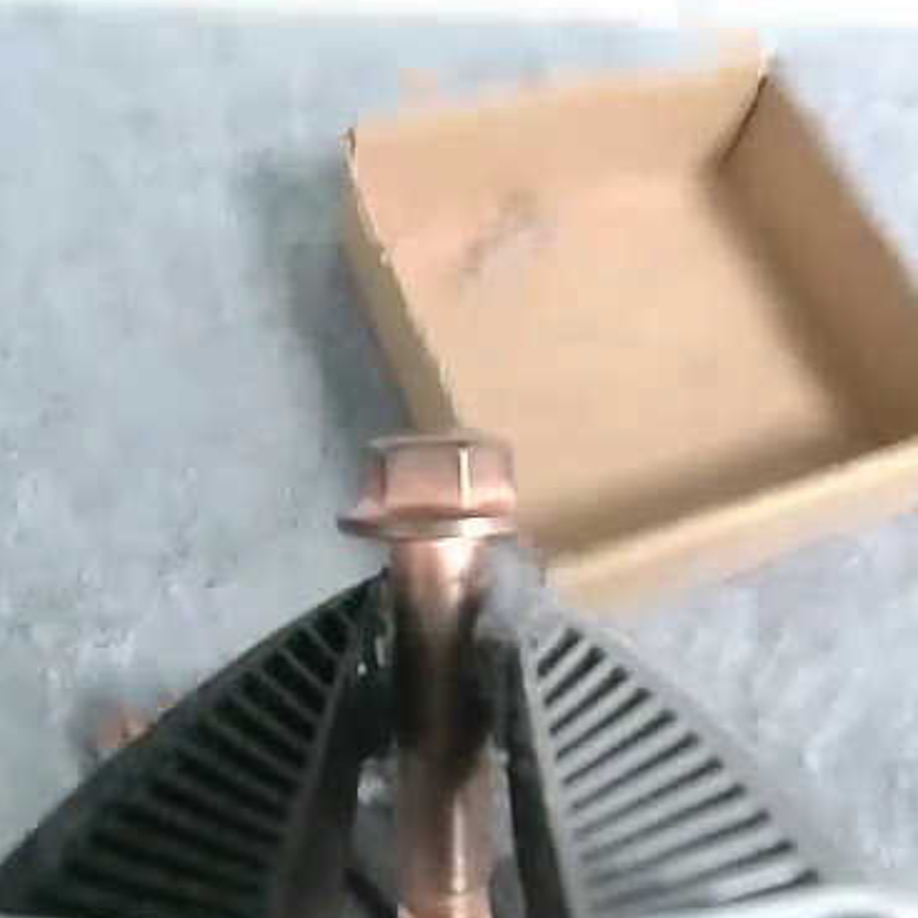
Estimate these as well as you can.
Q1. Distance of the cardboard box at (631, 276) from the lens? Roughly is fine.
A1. About 16 in.

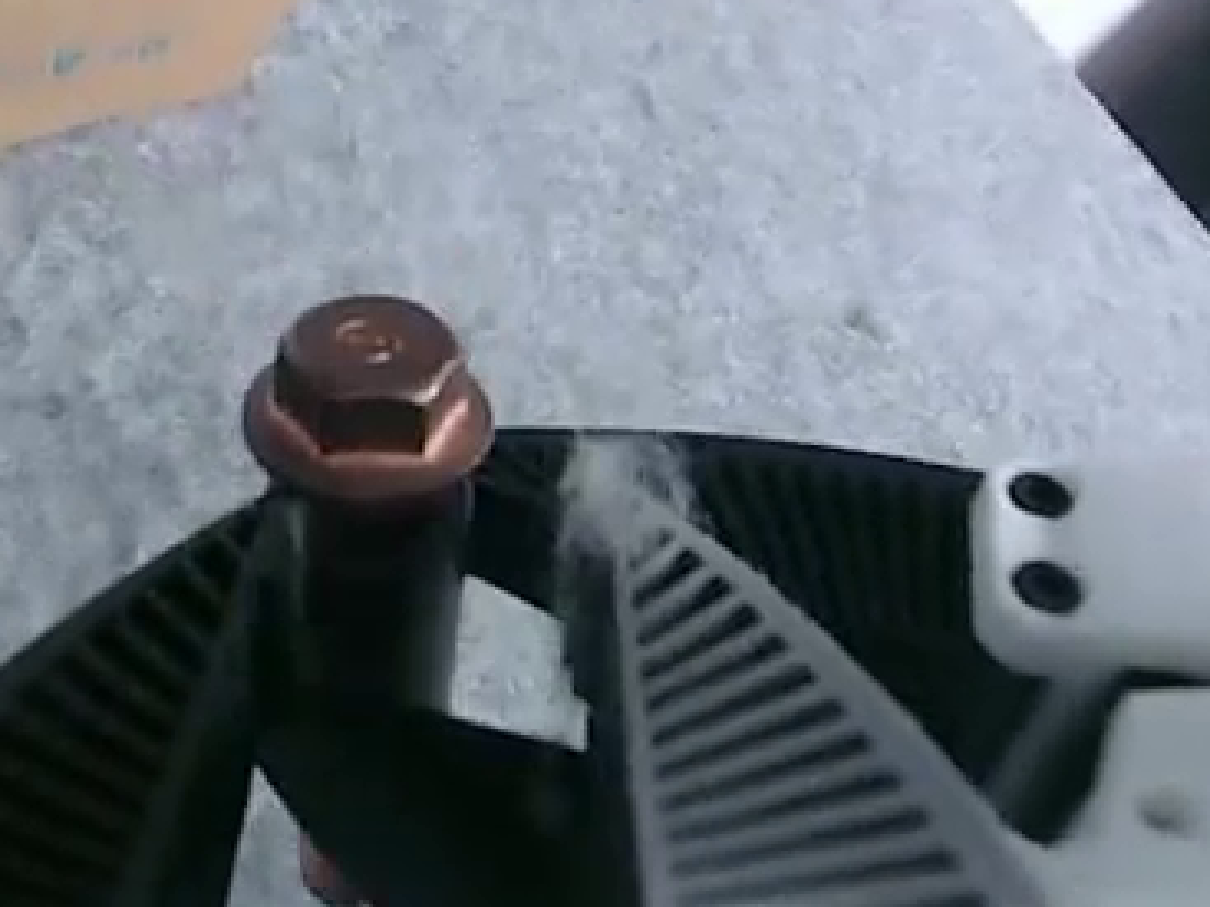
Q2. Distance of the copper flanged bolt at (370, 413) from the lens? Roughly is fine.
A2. About 5 in.

